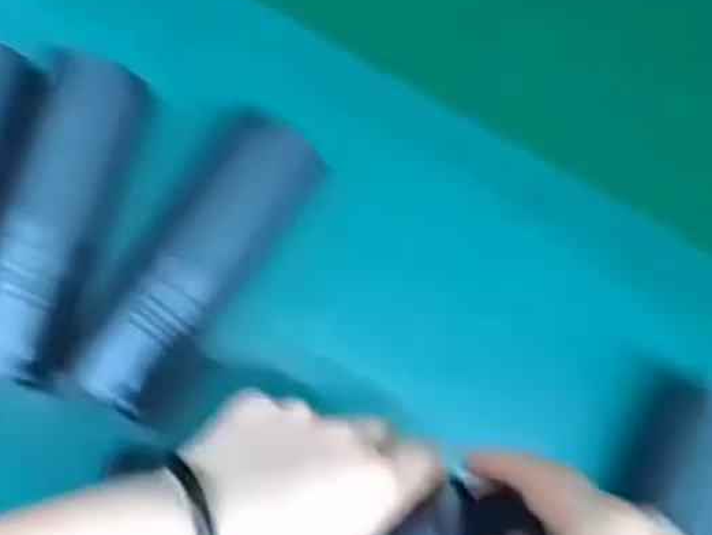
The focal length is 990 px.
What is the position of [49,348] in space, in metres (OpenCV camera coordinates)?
(-0.147, 0.039, 0.458)

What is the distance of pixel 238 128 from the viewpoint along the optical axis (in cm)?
49.3

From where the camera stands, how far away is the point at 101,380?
0.457 m

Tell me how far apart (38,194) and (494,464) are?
9.59 inches

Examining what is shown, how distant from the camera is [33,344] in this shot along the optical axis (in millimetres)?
452

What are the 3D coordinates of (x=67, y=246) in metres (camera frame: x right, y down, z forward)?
(-0.142, -0.010, 0.470)

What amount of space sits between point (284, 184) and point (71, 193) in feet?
0.350

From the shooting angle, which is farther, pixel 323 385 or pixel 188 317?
pixel 323 385

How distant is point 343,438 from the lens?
0.370 m

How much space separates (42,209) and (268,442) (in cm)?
18.0

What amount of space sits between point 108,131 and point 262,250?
0.325 ft

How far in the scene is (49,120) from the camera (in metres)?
0.465

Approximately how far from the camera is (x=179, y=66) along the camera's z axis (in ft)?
2.256

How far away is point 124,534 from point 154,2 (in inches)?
17.92

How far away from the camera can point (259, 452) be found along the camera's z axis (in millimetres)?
362

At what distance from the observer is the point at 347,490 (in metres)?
0.361

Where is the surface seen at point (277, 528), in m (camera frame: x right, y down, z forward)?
(-0.029, 0.093, 0.353)

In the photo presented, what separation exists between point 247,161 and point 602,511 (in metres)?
0.236

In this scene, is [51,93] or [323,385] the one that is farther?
[323,385]

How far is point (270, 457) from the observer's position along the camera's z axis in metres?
0.362
